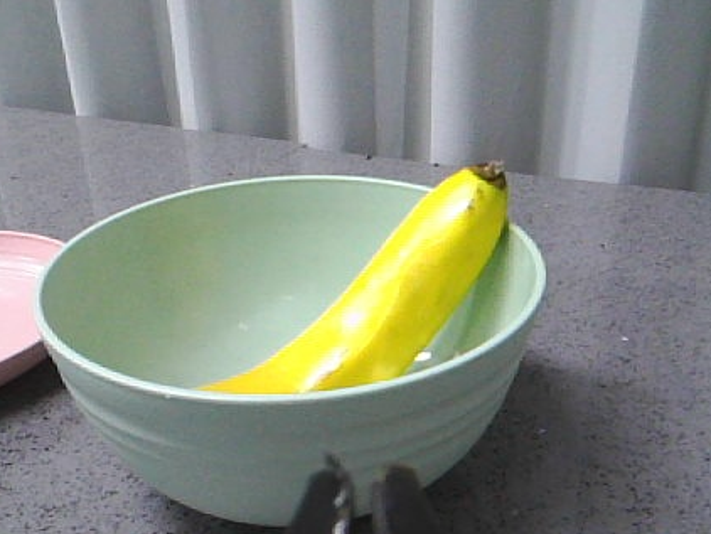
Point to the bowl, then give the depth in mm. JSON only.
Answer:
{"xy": [228, 440], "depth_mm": 254}

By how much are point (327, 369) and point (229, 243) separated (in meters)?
0.102

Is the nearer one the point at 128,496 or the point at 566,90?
the point at 128,496

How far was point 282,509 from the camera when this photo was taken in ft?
0.910

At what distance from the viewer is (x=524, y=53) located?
68.5 centimetres

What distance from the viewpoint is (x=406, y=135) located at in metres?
0.766

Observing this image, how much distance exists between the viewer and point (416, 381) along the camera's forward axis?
0.249m

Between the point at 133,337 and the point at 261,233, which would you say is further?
the point at 261,233

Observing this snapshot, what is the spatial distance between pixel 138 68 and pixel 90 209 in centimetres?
26.9

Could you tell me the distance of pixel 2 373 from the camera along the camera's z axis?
0.398m

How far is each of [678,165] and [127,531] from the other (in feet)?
1.751

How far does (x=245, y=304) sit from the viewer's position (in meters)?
0.411

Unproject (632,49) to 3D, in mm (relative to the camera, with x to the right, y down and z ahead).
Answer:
(208, -162, 630)

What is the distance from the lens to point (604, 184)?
2.215 feet

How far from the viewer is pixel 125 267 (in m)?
0.374

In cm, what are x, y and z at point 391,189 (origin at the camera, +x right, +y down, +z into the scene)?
(1.8, -3.7, 40.1)

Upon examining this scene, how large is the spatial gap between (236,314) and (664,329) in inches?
9.35

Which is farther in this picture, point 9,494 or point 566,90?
point 566,90
